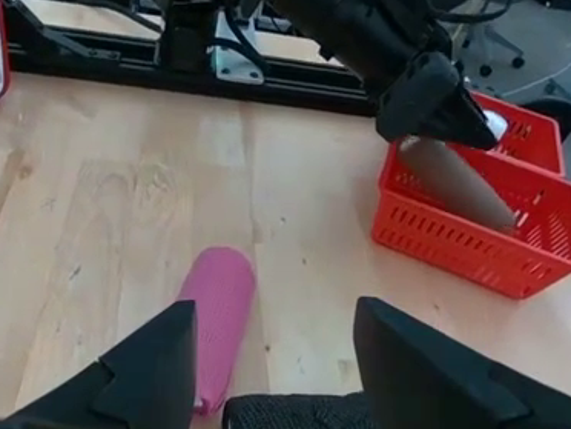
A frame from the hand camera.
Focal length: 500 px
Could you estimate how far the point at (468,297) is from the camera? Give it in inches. 15.5
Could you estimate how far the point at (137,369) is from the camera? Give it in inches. 2.7
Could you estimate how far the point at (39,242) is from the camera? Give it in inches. 12.9
